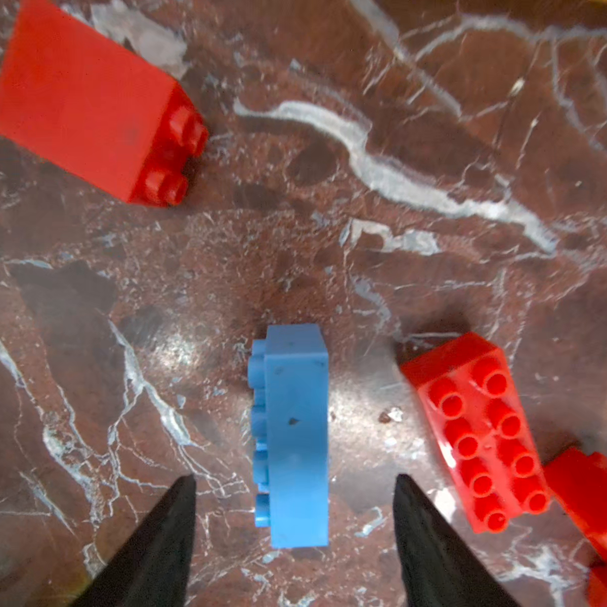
how far is the blue lego @ (290,357) away from the gripper tips
Give it in mm. Reply in plain English.
Answer: That's about 36 millimeters.
fingers to the short red lego @ (458,376) how far
Give it in mm. Reply in plain English.
Answer: About 68 millimeters.
